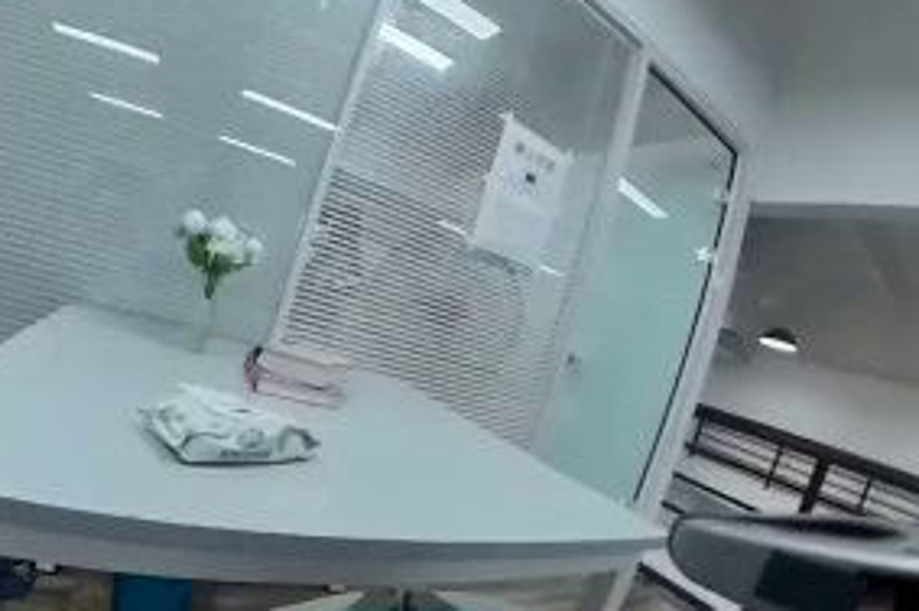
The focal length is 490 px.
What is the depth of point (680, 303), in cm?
230.2
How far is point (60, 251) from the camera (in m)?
1.112
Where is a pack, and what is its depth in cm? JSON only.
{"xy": [228, 437], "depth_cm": 51.0}
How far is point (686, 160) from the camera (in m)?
2.162
